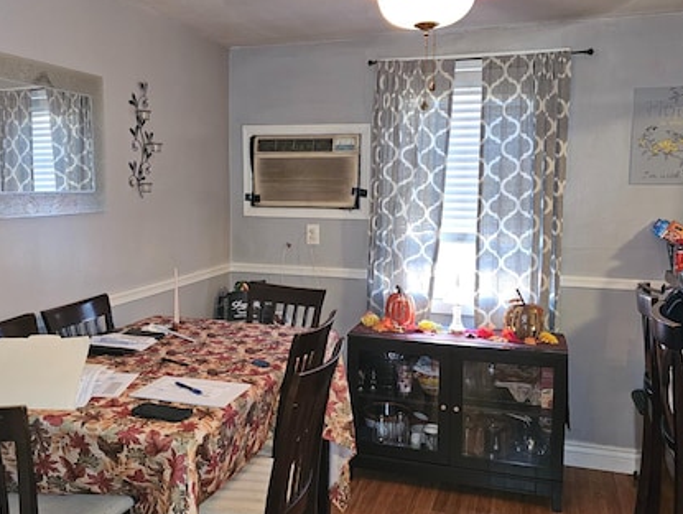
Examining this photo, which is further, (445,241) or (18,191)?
(445,241)

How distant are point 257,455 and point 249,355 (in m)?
0.35

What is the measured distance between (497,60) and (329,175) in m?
1.11

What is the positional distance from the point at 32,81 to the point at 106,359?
3.61 ft

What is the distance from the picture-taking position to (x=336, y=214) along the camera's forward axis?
3923mm

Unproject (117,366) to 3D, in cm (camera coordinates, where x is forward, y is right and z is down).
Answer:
(218, -75, 37)

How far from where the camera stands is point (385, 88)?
3699mm

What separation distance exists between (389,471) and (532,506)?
690 mm

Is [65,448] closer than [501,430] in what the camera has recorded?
Yes

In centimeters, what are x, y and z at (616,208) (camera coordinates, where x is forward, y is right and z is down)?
(352, 140, -25)

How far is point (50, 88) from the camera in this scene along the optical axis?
2.51m

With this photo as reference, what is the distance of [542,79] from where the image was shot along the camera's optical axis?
3.47 m

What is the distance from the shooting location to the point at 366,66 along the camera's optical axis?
3783 mm

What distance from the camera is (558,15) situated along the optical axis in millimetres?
3346

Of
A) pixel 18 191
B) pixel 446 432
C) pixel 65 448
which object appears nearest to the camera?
pixel 65 448

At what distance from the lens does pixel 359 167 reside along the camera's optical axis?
152 inches

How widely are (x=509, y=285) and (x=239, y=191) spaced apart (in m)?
1.69

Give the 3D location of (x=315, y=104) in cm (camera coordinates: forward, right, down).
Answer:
(390, -16, -90)

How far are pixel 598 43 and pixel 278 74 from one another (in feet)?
5.72

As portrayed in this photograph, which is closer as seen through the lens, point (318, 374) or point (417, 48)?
point (318, 374)

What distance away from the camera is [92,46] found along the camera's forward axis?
2.76m

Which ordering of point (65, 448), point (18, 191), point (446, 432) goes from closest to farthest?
point (65, 448) < point (18, 191) < point (446, 432)

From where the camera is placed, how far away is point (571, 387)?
3674 millimetres
